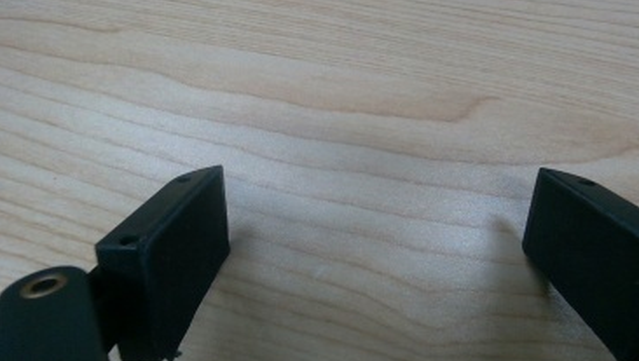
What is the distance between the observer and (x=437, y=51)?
5.92 inches

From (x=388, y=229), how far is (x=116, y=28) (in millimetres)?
145

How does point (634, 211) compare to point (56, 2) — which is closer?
point (634, 211)

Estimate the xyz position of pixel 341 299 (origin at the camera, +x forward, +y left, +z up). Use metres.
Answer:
(0.121, -0.007, -0.038)

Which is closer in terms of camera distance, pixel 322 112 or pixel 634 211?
pixel 634 211

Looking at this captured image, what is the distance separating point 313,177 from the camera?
0.454 ft

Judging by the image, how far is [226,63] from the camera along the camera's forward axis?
0.516ft

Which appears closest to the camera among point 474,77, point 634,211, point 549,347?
point 634,211

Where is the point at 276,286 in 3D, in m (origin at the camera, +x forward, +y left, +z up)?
(0.124, 0.014, -0.034)

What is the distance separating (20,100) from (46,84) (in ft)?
0.037

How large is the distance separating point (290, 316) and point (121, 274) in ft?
0.210

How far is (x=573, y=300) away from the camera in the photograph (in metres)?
0.079

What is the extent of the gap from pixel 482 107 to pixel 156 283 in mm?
124

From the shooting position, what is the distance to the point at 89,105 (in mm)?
156

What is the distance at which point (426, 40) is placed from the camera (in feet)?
0.500

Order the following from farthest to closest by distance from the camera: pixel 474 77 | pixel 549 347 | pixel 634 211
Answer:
pixel 474 77, pixel 549 347, pixel 634 211

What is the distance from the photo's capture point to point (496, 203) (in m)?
0.130

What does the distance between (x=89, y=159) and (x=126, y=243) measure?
0.095 m

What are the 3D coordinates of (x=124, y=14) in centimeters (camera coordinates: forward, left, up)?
(17.1, 8.7, 7.4)

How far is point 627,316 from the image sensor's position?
0.065m

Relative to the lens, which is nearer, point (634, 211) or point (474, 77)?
point (634, 211)

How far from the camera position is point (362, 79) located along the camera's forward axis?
14.9 centimetres

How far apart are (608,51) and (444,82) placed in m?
0.067
